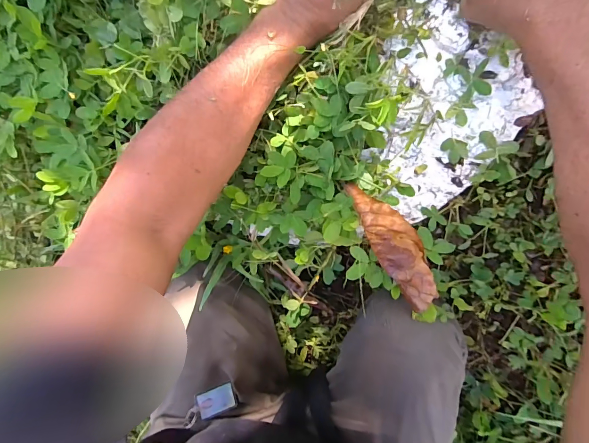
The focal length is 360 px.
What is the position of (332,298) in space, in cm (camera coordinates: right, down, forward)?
(6.9, 13.9, 64.9)

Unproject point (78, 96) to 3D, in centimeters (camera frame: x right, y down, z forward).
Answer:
(-25.4, -14.7, 42.6)

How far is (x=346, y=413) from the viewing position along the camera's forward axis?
0.48 metres

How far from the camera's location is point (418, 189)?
0.40 metres

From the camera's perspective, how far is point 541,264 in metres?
0.43

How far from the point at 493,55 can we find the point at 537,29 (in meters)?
0.08

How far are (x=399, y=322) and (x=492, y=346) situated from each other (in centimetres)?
18.1

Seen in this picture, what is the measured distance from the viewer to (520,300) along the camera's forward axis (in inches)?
17.38

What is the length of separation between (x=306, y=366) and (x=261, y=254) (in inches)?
13.21

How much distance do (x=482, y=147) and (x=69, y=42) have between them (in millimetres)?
473

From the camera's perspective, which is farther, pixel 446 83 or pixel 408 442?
pixel 408 442

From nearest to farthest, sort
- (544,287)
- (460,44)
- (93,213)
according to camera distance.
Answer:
(93,213), (460,44), (544,287)

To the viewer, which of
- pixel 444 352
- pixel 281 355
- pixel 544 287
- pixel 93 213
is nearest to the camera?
pixel 93 213

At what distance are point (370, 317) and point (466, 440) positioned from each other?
1.065ft

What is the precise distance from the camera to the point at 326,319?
67.4 cm

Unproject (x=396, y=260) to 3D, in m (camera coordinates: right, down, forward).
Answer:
(0.101, 0.038, 0.357)

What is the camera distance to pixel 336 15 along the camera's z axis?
0.31 meters

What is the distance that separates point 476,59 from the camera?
0.34 m

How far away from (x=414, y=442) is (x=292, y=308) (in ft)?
0.73

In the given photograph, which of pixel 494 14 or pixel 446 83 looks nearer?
pixel 494 14

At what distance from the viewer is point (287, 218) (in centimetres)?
38.3

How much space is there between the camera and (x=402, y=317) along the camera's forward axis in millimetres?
480
